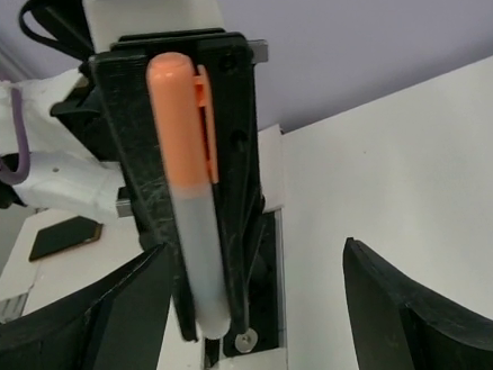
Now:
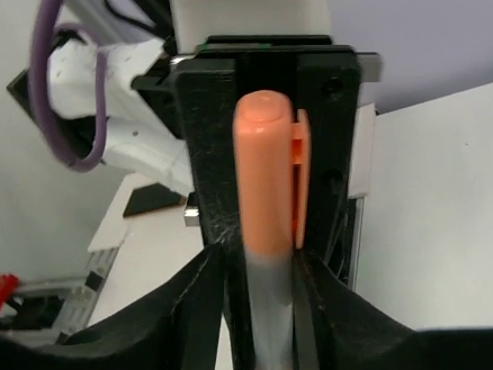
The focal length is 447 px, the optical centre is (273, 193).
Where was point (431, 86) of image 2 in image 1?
[328, 104]
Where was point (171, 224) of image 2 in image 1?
[90, 259]
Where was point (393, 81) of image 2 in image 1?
[294, 102]
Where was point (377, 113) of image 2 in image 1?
[282, 132]
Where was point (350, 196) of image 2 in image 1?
[268, 209]
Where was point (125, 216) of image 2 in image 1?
[32, 260]
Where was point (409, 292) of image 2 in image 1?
[334, 287]
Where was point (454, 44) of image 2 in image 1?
[343, 66]
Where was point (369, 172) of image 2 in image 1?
[283, 186]
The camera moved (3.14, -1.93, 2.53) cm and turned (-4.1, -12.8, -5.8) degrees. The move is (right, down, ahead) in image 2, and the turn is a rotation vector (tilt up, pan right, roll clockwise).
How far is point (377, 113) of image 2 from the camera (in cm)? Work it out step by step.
Same point in image 1: (282, 132)
Lens distortion: small
With the camera's turn undone = (282, 132) rotated by (4.1, 12.8, 5.8) degrees = (393, 103)
Shift in x = 393 - 377 = 16 px
Pixels from centre = 393 - 273 = 120 px
Depth = (focal length * move right - pixels from centre * move ahead) / shift = (447 * 3.14 - 120 * 2.53) / 16 = (1403.58 - 303.6) / 16 = 1099.98 / 16 = 68.7 cm
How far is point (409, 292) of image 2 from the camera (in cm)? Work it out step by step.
Same point in image 1: (334, 287)
Lens distortion: small
With the camera's turn undone = (334, 287) rotated by (4.1, 12.8, 5.8) degrees = (430, 269)
Shift in y = 269 - 292 = -23 px
Pixels from centre = 269 - 193 = 76 px
Depth = (focal length * move down - pixels from centre * move ahead) / shift = (447 * (-1.93) - 76 * 2.53) / (-23) = (-862.71 - 192.28) / (-23) = -1054.99 / (-23) = 45.9 cm
